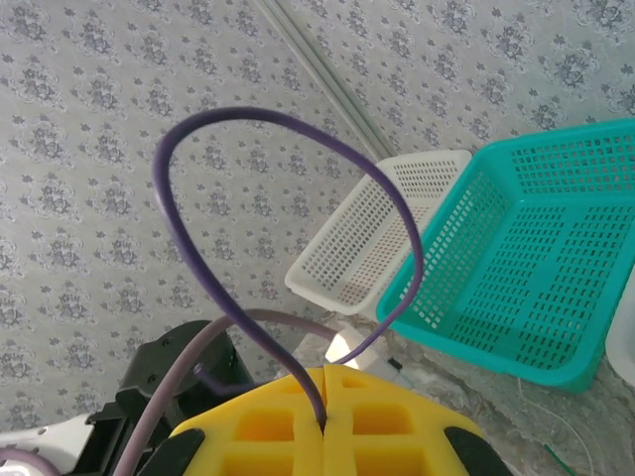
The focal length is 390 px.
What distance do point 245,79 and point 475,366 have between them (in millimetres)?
629

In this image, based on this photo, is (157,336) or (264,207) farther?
(264,207)

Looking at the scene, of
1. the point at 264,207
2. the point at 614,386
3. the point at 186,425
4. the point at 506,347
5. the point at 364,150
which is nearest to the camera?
the point at 186,425

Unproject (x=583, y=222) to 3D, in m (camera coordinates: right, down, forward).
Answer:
(0.363, -0.022, 0.526)

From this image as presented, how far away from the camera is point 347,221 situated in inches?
32.16

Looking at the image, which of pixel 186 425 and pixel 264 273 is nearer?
pixel 186 425

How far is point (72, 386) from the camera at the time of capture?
2.091 ft

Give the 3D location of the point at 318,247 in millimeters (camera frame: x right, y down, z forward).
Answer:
(0, 18, 789)

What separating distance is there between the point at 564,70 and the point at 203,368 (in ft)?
1.884

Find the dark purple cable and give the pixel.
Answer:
(243, 111)

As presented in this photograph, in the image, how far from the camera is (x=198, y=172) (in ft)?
2.332

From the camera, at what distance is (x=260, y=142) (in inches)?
30.15

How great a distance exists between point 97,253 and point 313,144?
459mm

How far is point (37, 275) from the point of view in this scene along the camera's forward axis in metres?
0.601

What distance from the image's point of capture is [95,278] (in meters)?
0.641

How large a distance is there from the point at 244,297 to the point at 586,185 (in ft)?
1.990

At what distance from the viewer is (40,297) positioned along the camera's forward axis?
0.605 m

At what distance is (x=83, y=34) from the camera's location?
605 millimetres
